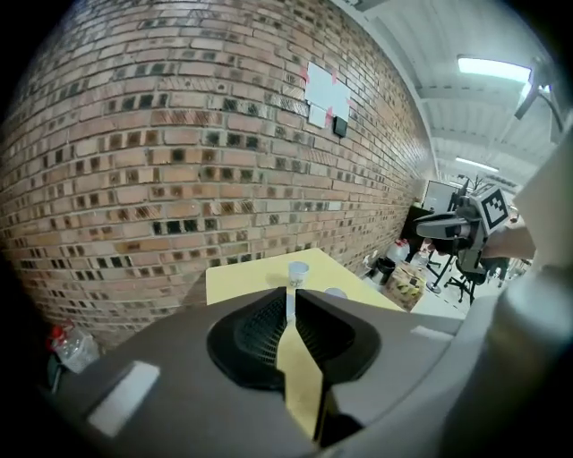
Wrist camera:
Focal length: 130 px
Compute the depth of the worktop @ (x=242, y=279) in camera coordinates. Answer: 486 mm.
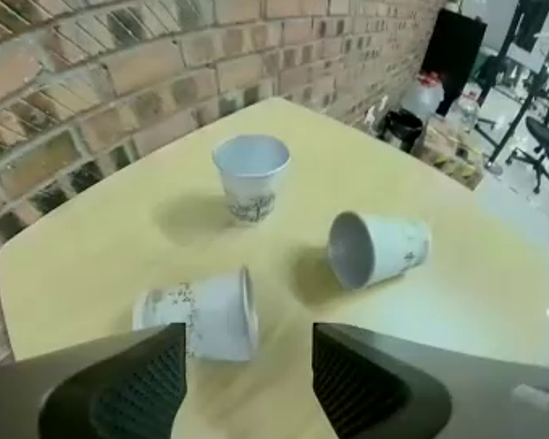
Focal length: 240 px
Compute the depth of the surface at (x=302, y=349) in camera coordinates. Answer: 202 mm.
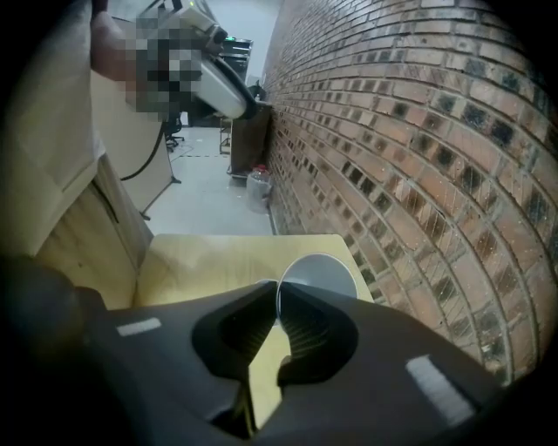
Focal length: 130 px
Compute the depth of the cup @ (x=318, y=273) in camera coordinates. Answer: 127 mm.
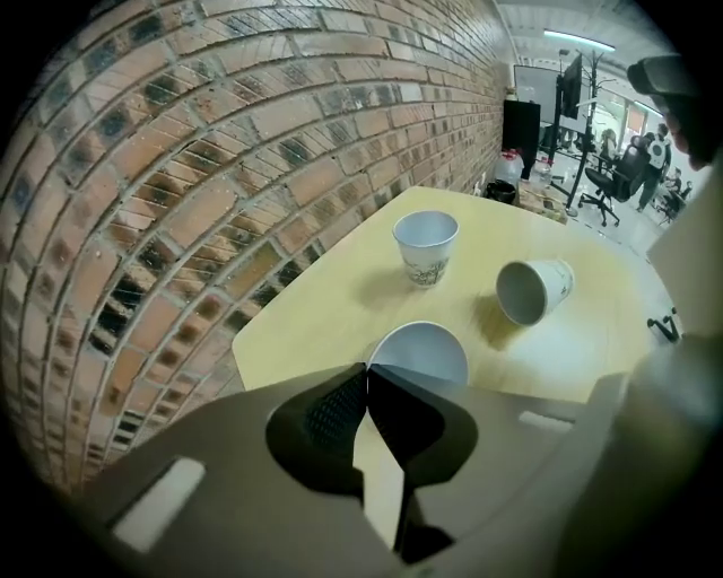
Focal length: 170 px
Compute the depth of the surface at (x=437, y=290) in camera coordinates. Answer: 229 mm.
